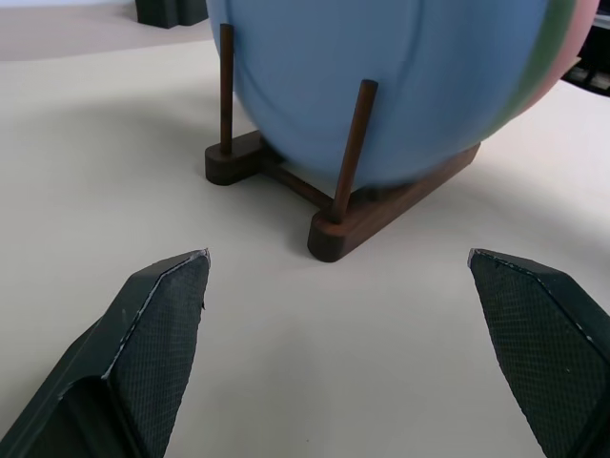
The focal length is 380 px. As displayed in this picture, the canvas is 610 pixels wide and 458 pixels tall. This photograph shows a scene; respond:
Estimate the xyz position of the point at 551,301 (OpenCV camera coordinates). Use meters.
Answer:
(0.046, 0.013, 0.069)

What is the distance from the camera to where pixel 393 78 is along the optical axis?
0.16 metres

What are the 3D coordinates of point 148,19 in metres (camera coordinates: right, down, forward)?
(-0.218, -0.292, 0.519)

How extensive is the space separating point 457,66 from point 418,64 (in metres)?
0.01

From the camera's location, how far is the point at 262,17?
189 mm

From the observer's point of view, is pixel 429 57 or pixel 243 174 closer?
pixel 429 57

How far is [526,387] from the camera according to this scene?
7.6cm

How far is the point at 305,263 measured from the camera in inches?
7.96

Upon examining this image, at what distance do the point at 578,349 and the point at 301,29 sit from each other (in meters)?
0.17

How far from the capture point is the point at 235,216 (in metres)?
0.22

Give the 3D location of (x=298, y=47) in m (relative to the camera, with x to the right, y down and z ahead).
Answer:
(-0.003, -0.088, 0.181)

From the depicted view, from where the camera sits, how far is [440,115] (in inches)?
6.29

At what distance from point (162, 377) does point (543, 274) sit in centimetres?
7.7

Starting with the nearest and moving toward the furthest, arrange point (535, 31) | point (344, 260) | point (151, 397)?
point (151, 397) → point (535, 31) → point (344, 260)

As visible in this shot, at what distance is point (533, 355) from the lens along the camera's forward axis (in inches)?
2.93

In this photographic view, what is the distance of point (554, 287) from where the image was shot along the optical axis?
7.1cm

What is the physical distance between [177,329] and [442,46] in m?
0.14

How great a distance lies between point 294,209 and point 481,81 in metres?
0.13

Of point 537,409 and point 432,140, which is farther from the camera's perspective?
point 432,140

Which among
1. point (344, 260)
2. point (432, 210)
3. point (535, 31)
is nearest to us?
point (535, 31)

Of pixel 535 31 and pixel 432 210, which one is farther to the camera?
pixel 432 210

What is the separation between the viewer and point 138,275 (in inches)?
2.95
